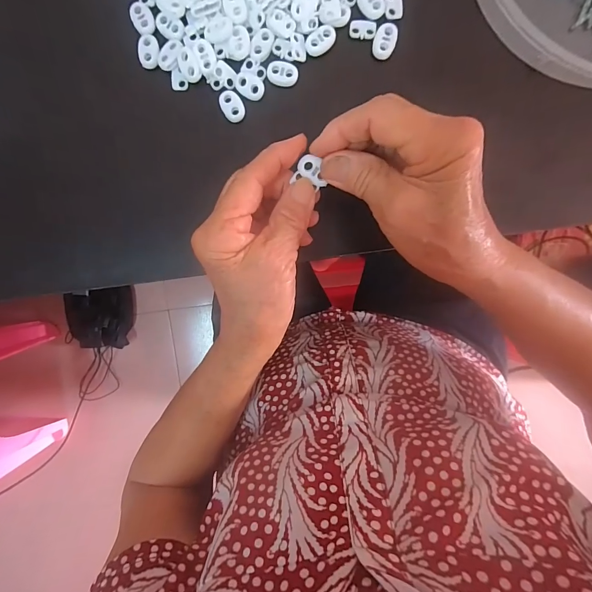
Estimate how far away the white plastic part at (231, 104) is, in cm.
25.5
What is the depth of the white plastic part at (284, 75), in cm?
25.1
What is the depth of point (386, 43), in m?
0.244
